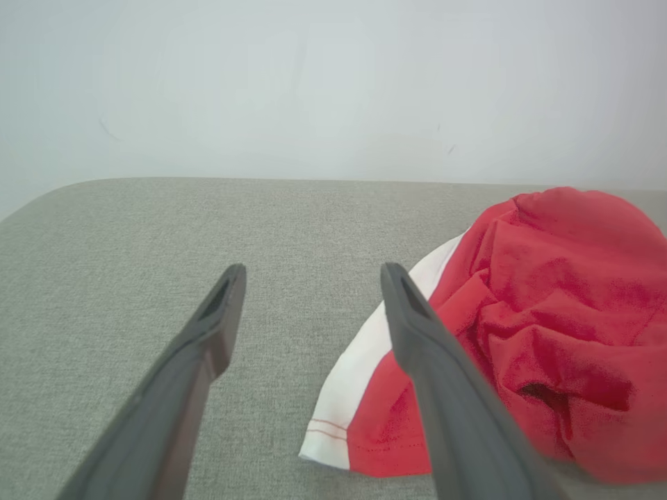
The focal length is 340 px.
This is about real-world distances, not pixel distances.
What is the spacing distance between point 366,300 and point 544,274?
4.51 inches

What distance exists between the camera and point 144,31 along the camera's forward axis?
46.0 centimetres

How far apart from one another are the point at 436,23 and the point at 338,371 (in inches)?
20.68

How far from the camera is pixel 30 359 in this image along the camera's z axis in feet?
0.625

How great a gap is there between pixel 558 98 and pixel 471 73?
0.529ft

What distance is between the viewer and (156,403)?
0.061m

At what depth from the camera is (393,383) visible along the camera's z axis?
0.177 meters

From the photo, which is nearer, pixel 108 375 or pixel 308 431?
pixel 308 431

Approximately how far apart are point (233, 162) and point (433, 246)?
1.306 ft

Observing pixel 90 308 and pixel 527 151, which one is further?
pixel 527 151

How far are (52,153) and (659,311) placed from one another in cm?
75.4

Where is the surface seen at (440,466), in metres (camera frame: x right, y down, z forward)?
(0.022, 0.045, 0.068)

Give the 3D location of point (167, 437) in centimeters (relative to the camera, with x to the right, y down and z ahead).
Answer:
(-3.0, 3.5, 5.7)

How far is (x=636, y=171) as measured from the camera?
66.4 centimetres

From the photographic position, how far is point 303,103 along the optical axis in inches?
21.15

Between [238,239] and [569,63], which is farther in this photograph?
[569,63]

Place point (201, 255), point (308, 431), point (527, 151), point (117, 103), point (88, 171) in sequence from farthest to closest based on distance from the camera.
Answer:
point (527, 151), point (88, 171), point (117, 103), point (201, 255), point (308, 431)

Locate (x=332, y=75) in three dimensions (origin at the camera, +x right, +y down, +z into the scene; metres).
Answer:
(-0.001, -0.265, 0.520)

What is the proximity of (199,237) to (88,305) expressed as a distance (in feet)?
0.346

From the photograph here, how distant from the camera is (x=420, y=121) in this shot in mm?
572

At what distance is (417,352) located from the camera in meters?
0.084

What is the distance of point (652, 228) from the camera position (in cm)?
21.1

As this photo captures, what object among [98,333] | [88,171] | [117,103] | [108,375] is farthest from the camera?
[88,171]
